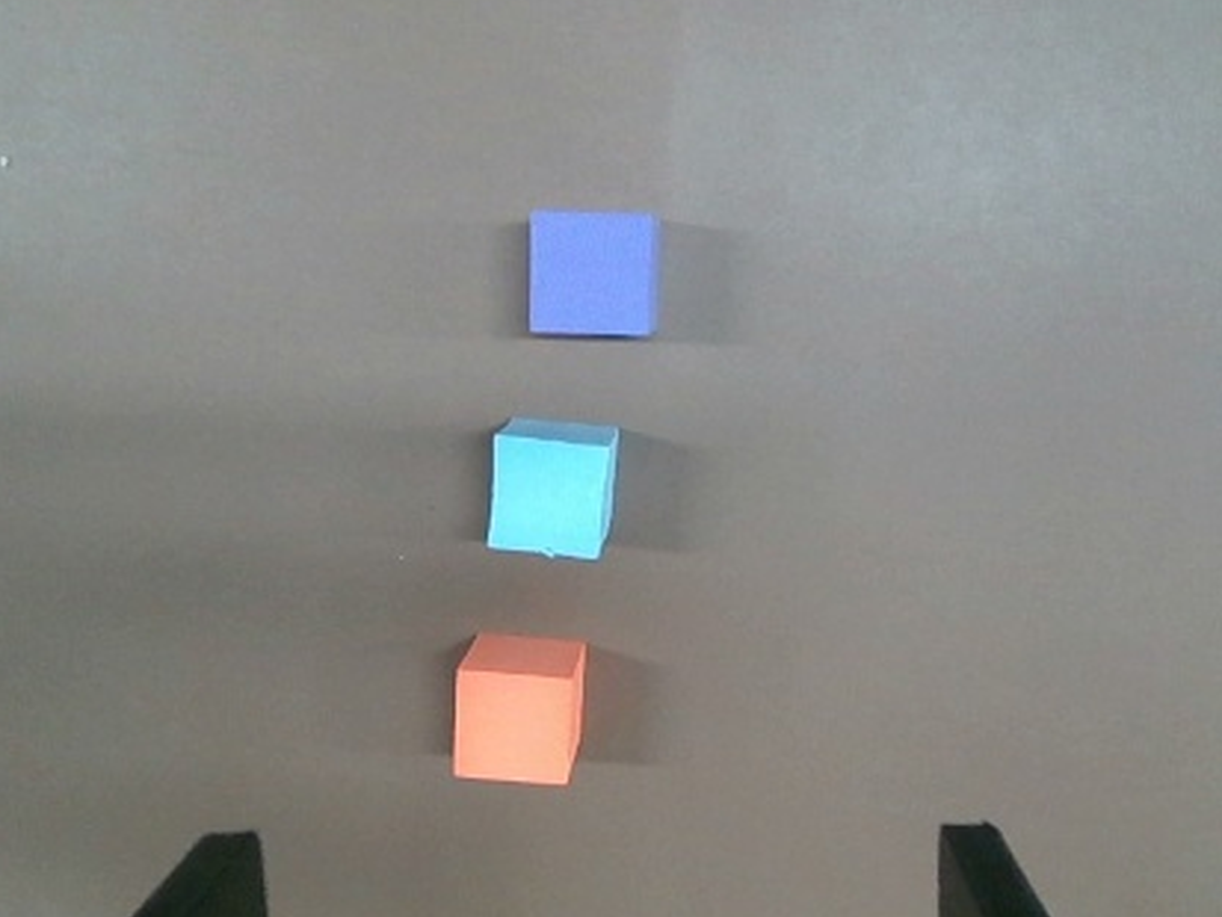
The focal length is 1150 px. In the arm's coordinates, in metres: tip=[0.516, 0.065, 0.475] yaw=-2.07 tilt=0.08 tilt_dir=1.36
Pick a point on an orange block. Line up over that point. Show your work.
Orange block: at (516, 684)
Spot straight below the gripper: (713, 420)
Gap right in the image ≈ -0.104 m
Gap up in the image ≈ -0.132 m
Image right, in the arm's axes = (cos(yaw), sin(yaw)) = (cos(-2.07), sin(-2.07)) = (-0.479, -0.878)
Image up, in the arm's axes = (-sin(yaw), cos(yaw)) = (0.878, -0.479)
Move = gap right * image right + gap up * image up = -0.104 * (-0.479, -0.878) + (-0.132) * (0.878, -0.479) = (-0.066, 0.155) m
New position = tip + move = (0.516, 0.065) + (-0.066, 0.155) = (0.450, 0.220) m
Length of the move = sqrt((-0.066)^2 + 0.155^2) = 0.168 m
Lined up before moving (within 0.02 m)? 0.168 >= 0.02, so no
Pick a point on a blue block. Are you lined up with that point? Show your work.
Blue block: at (590, 261)
Spot straight below the gripper: (713, 420)
Gap right in the image ≈ -0.058 m
Gap up in the image ≈ 0.087 m
Image right, in the arm's axes = (cos(yaw), sin(yaw)) = (cos(-2.07), sin(-2.07)) = (-0.479, -0.878)
Image up, in the arm's axes = (-sin(yaw), cos(yaw)) = (0.878, -0.479)
Move = gap right * image right + gap up * image up = -0.058 * (-0.479, -0.878) + 0.087 * (0.878, -0.479) = (0.104, 0.009) m
New position = tip + move = (0.516, 0.065) + (0.104, 0.009) = (0.620, 0.074) m
Length of the move = sqrt(0.104^2 + 0.009^2) = 0.104 m
Lined up (within 0.02 m)? 0.104 >= 0.02, so no
